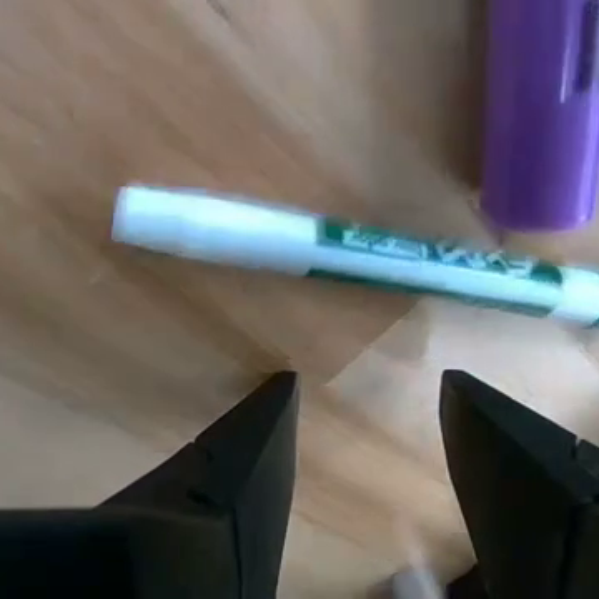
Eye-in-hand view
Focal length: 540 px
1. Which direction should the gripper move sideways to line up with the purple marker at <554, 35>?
right
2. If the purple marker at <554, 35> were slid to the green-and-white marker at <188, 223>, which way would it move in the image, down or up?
down
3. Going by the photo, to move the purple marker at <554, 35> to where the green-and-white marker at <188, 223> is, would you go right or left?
left
